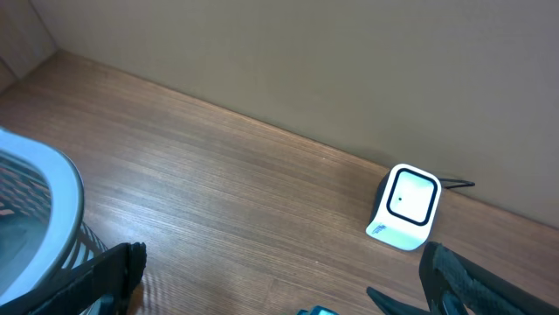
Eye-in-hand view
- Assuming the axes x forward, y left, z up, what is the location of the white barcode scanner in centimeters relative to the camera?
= (47.4, -21.5, -5.7)
